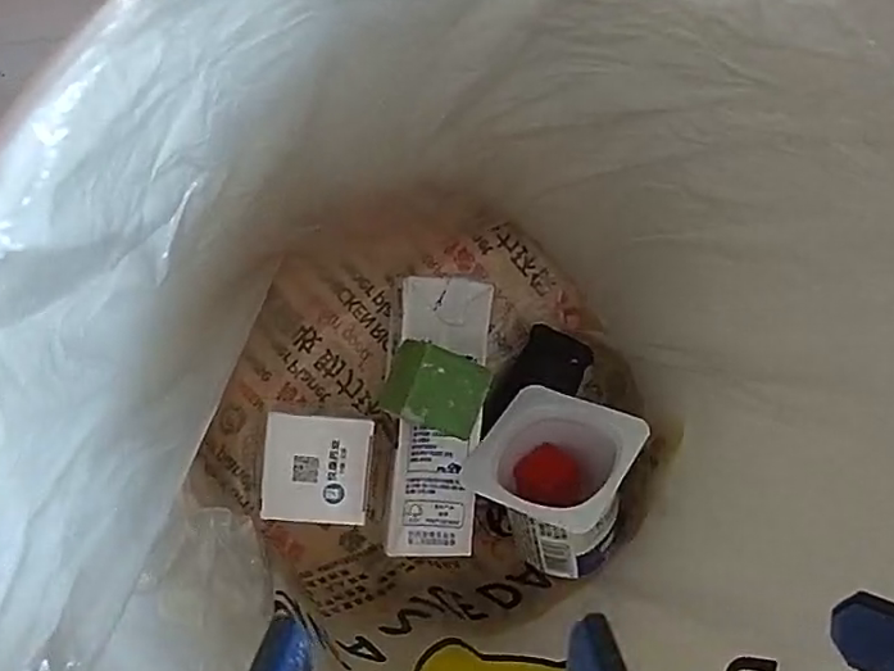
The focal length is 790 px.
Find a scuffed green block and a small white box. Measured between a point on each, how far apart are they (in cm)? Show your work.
Scuffed green block: at (434, 385), depth ≈ 30.6 cm
Small white box: at (312, 471), depth ≈ 30.5 cm
Difference in the image plane ≈ 5.8 cm
Depth difference = 30.6 − 30.5 = 0.1 cm
Straight-line distance = √(difference in the image plane² + depth difference²) = √(5.8² + 0.1²) = 5.8 cm
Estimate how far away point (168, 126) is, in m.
0.102
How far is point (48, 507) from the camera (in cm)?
11.7
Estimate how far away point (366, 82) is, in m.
0.158
